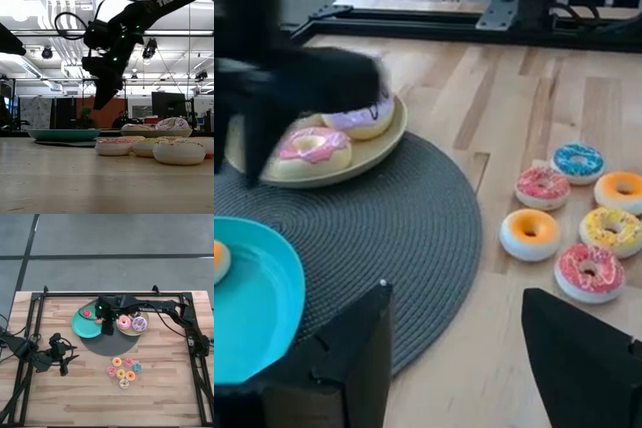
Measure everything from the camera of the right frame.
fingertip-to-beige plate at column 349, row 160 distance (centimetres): 32
